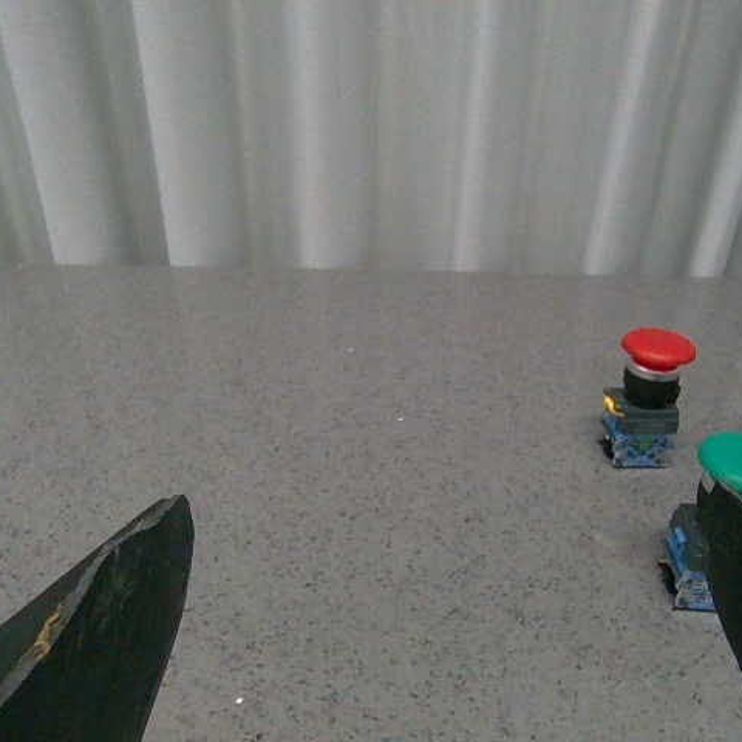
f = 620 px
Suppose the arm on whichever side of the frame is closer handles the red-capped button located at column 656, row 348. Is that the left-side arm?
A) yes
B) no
B
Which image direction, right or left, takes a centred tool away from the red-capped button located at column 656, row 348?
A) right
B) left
B
